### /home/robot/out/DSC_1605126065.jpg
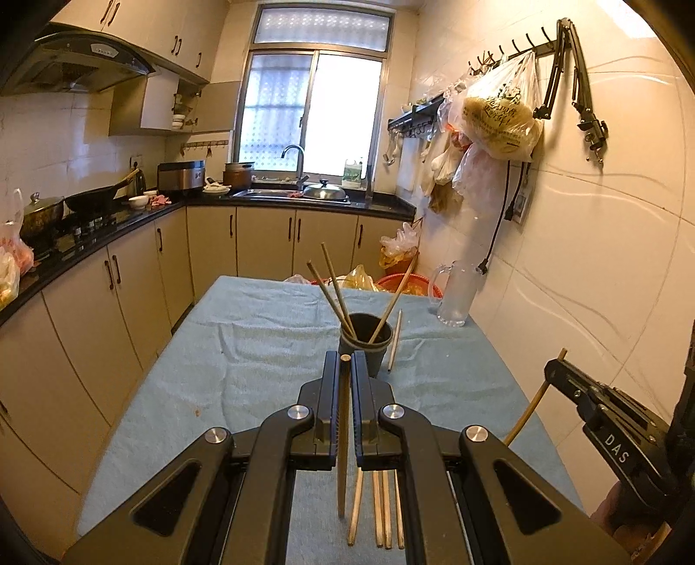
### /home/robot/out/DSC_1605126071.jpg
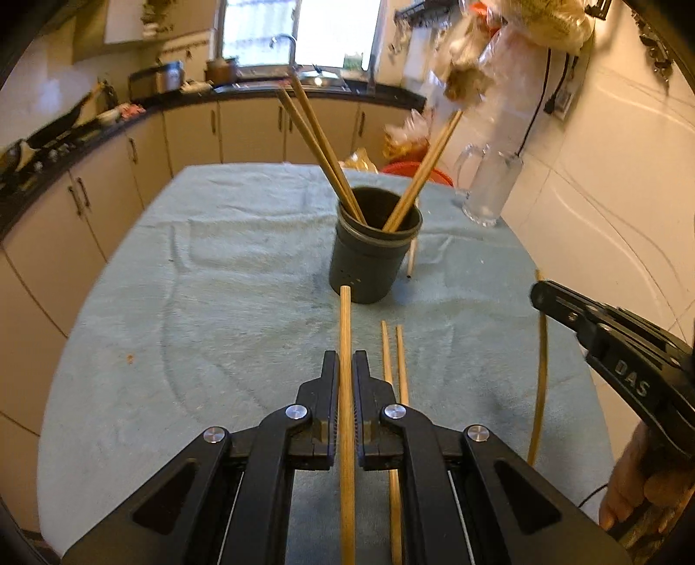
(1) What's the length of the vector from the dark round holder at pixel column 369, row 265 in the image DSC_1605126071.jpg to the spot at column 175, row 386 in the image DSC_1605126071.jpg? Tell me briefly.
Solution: It comes to 0.219 m.
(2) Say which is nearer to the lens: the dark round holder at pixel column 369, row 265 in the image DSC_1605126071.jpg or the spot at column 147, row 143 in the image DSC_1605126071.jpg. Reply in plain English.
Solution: The dark round holder at pixel column 369, row 265 in the image DSC_1605126071.jpg, it seems.
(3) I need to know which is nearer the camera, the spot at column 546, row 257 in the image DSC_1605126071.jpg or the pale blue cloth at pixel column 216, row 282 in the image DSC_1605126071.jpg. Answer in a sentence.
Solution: The nearer one is the pale blue cloth at pixel column 216, row 282 in the image DSC_1605126071.jpg.
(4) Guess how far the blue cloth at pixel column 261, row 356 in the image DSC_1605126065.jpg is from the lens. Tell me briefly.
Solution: It's roughly 0.451 m from the lens.
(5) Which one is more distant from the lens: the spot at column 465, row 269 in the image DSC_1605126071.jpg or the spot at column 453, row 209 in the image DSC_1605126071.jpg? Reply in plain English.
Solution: The spot at column 453, row 209 in the image DSC_1605126071.jpg, I'd say.
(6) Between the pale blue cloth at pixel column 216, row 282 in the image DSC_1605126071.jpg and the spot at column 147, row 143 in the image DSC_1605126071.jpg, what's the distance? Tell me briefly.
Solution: Estimated: 1.308 m.
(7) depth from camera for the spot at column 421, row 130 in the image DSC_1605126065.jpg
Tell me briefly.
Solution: Somewhere near 1.390 m.
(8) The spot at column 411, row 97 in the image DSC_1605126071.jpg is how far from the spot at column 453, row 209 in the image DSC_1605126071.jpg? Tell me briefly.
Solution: About 1.235 m.
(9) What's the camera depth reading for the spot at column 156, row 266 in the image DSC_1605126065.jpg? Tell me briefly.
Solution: Looks like 1.163 m.
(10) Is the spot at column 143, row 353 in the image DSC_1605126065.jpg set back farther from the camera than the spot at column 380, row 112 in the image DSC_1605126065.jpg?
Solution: No.
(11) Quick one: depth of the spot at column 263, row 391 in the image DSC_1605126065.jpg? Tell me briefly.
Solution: About 0.383 m from the camera.
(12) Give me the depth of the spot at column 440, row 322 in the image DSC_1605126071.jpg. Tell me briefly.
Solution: Roughly 0.295 m.
